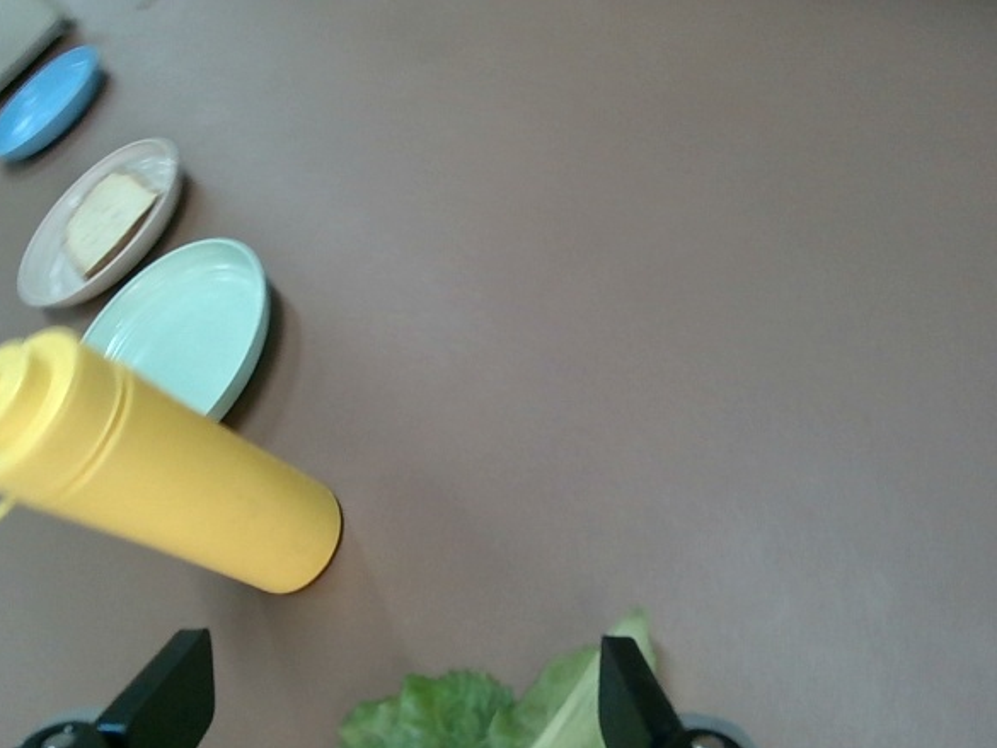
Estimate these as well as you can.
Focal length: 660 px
* **end effector lateral offset to the mint-green plate at pixel [188, 322]:** Left by 19 centimeters.
* **closest to end effector among the lettuce leaf at pixel [454, 747] and the yellow squeeze bottle at pixel [60, 431]:** The lettuce leaf.
* **jaw tips to the mint-green plate at pixel [188, 322] forward along the gripper's axis:** 35 centimeters.
* **EE-frame vertical error the mint-green plate at pixel [188, 322]:** Up by 9 centimeters.
